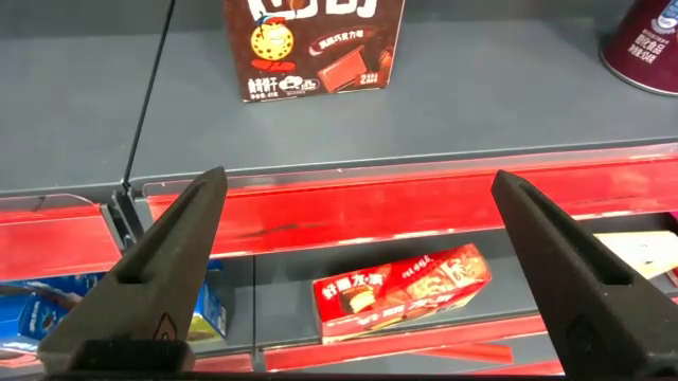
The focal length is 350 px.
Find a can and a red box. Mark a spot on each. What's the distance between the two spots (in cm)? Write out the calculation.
Can: at (639, 54), depth ≈ 21.5 cm
Red box: at (382, 295), depth ≈ 46.5 cm
Difference in the image plane ≈ 26.1 cm
Depth difference = 46.5 − 21.5 = 25.0 cm
Distance = √(difference in the image plane² + depth difference²) = √(26.1² + 25.0²) = 36.1 cm
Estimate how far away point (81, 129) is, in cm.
19.8
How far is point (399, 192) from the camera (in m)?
0.192
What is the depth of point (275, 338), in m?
0.536
